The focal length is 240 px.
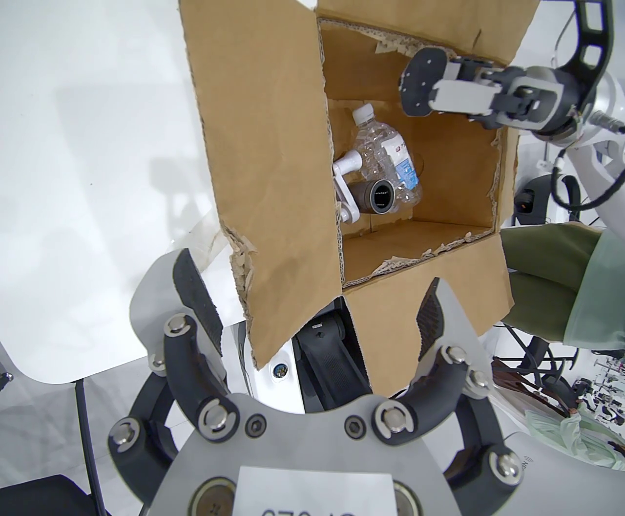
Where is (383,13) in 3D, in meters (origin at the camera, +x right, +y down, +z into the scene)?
(0.069, -0.213, 0.185)

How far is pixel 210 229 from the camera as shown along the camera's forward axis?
1.033ft

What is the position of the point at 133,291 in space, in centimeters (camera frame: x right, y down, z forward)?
(-21.6, 3.7, 28.8)

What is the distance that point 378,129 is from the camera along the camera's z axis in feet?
1.18

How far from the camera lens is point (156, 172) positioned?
0.895 ft

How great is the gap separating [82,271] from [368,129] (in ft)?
1.42

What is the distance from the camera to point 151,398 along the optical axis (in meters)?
0.07

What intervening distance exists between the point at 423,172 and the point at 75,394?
1.21 meters

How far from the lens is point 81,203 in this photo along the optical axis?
24.6 centimetres

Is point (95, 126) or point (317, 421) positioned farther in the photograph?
point (95, 126)

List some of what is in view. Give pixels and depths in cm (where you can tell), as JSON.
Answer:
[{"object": "black cylinder", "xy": [377, 195], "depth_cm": 34.3}, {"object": "clear plastic bottle", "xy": [385, 157]}]

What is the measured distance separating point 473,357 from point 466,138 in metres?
0.38

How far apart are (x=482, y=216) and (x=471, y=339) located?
34.6 centimetres

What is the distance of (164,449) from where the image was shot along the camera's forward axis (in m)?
0.07

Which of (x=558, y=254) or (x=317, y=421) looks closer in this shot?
(x=317, y=421)

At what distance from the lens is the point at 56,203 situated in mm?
235

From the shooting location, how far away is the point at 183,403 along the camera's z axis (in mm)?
65

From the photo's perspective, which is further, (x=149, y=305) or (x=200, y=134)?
(x=200, y=134)
